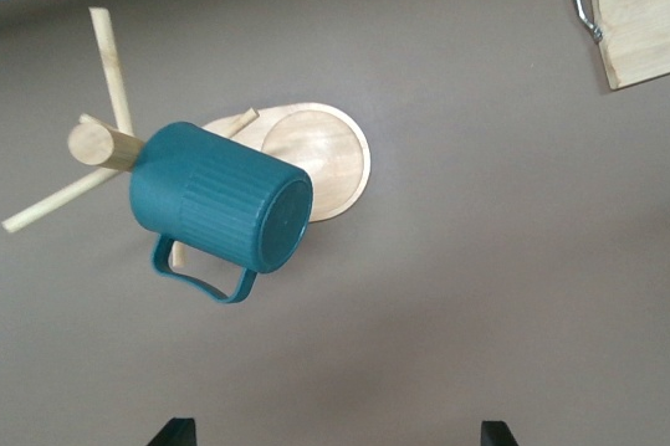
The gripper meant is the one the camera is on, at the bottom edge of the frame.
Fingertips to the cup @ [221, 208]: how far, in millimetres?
186
